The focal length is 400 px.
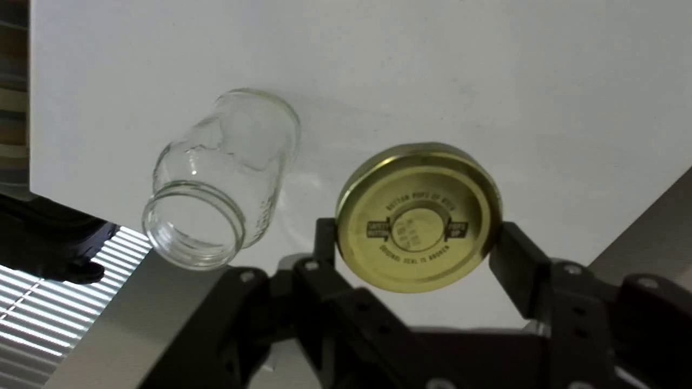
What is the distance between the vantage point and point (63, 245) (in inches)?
30.67

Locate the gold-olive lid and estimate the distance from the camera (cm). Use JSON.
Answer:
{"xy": [418, 270], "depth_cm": 16.5}

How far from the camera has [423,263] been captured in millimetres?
164

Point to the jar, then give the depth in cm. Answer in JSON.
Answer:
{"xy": [225, 162], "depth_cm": 24.7}

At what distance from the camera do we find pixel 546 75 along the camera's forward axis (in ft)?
1.127

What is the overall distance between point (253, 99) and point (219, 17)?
0.237 feet

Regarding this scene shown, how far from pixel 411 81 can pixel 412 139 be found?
5.6 cm

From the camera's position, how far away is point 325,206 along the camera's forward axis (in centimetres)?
42.8

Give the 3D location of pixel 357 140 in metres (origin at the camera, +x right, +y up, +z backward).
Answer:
(0.010, 0.055, -0.386)

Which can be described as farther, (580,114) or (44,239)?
(44,239)

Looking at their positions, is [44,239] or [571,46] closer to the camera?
[571,46]

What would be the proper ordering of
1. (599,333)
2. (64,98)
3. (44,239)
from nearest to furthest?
(599,333) < (64,98) < (44,239)

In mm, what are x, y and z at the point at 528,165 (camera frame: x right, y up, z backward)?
(178, 30, -389)

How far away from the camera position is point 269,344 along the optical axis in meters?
0.115

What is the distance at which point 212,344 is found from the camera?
87 mm

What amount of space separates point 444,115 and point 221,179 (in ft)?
0.718

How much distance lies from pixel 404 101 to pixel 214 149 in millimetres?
186

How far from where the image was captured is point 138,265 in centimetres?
88.6

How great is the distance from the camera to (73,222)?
2.571 ft
